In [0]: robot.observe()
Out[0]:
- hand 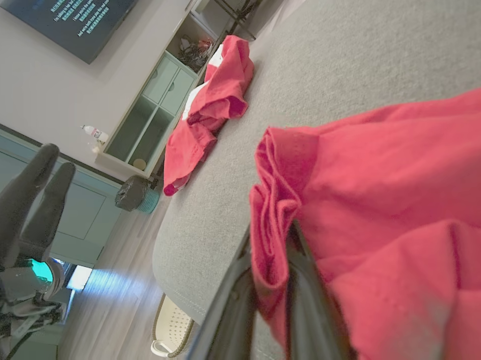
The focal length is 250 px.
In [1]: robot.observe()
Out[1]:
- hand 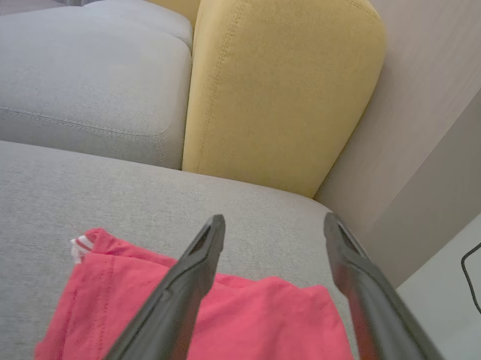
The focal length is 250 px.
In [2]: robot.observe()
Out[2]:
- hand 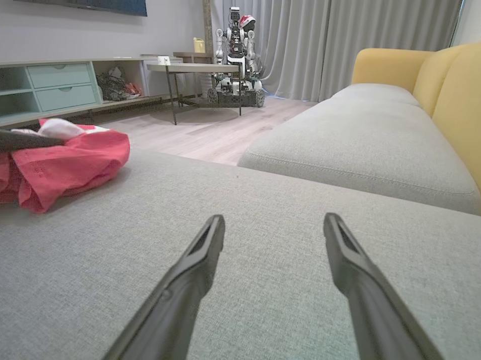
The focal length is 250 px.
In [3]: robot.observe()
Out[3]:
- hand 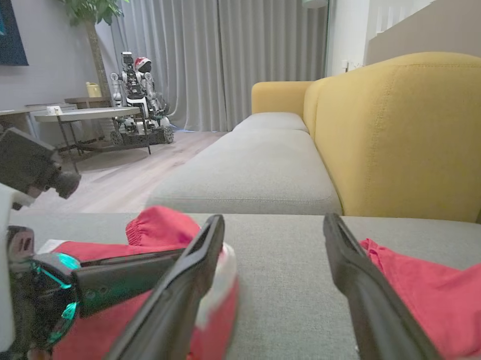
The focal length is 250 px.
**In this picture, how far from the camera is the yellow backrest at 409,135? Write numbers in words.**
Forty-nine centimetres

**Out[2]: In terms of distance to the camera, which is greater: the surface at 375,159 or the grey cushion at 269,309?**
The surface at 375,159

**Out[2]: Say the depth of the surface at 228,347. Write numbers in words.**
Fifteen centimetres

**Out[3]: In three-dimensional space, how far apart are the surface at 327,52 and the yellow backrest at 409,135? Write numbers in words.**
Three hundred twenty centimetres

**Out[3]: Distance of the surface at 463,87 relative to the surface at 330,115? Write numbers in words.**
Fifty-four centimetres

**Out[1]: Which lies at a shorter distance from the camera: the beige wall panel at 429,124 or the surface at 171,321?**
The surface at 171,321

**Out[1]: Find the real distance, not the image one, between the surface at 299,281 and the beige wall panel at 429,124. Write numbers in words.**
Thirty-three centimetres

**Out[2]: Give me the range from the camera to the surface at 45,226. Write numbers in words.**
Twenty-eight centimetres

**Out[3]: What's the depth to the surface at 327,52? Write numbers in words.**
Three hundred nineteen centimetres

